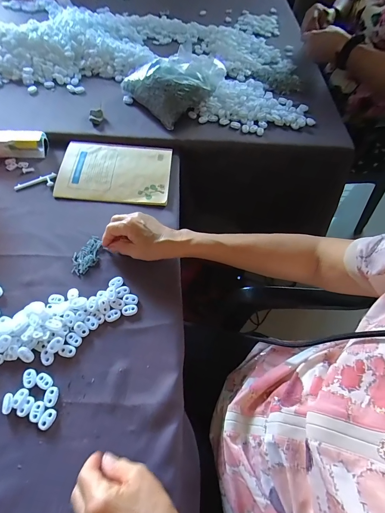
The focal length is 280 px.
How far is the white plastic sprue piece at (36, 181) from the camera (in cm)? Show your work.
Edges: (14, 190), (56, 177)
True size ≈ 8.2 cm
Apparent size = √((56 − 14)² + (190 − 177)²) = 44 px
Distance from the camera = focal length × true size / apparent size = 280 × 8.2 / 44 = 52.2 cm
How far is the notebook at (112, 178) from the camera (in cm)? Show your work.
Edges: (58, 169), (169, 179)
True size ≈ 21.8 cm
Apparent size = √((169 − 58)² + (179 − 169)²) = 111 px
Distance from the camera = focal length × true size / apparent size = 280 × 21.8 / 111 = 55.0 cm
